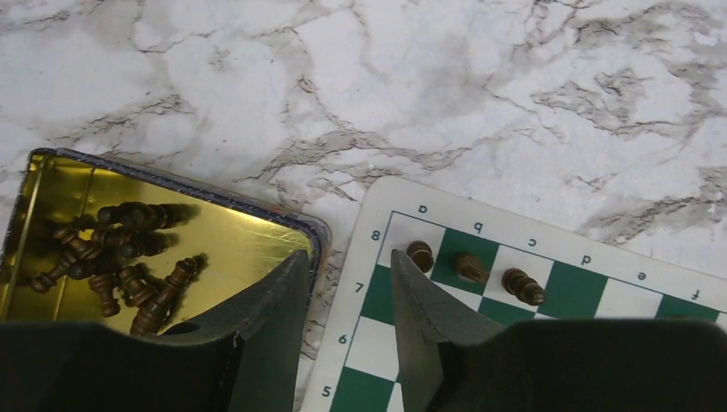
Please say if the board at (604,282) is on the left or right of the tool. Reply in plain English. The board at (604,282) is positioned to the gripper's right.
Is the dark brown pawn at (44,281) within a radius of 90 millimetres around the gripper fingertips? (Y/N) N
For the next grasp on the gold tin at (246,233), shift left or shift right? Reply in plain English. The gold tin at (246,233) lies to the gripper's left.
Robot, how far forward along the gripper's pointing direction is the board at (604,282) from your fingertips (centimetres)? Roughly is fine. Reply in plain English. Measured along the approach axis, the fingertips are short of the board at (604,282) by 4 centimetres.
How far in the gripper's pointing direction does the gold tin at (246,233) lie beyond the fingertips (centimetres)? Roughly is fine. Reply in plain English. The gold tin at (246,233) lies ahead of the gripper tips, along the gripper axis, by 7 centimetres.
